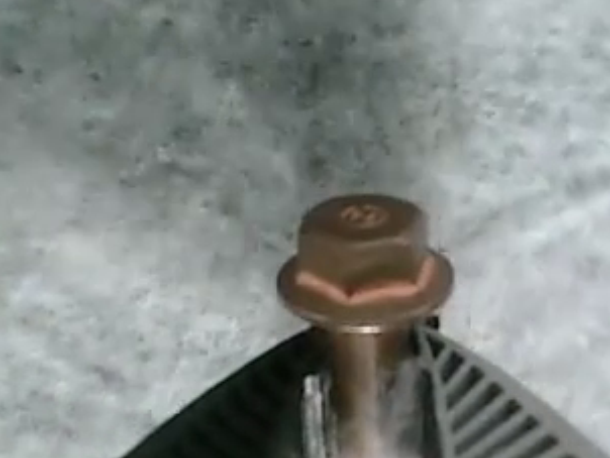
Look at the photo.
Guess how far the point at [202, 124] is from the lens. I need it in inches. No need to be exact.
About 5 in
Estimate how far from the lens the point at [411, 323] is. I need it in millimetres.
About 104 mm
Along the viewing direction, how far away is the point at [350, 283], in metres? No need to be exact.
About 0.10 m
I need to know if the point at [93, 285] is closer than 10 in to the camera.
Yep
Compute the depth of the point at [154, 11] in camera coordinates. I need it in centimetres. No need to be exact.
About 12 cm
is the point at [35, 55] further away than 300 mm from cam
Nope
